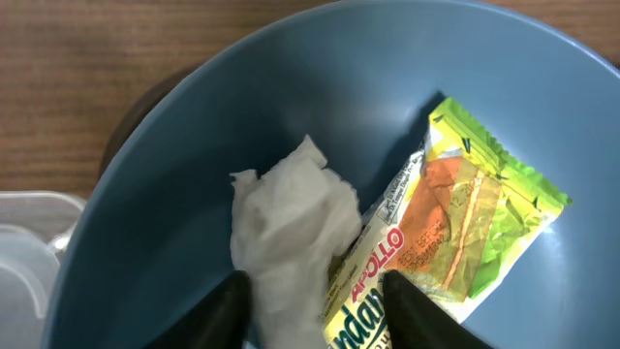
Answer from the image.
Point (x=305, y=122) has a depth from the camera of 12.4 cm.
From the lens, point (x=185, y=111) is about 9.0 cm away.
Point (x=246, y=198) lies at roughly 10.3 cm from the camera.
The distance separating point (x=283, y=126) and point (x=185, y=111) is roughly 3.9 cm.
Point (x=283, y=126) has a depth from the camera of 12.0 cm.
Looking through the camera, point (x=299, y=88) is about 11.3 cm away.
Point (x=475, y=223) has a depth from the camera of 11.0 cm.
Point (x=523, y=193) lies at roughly 10.7 cm from the camera.
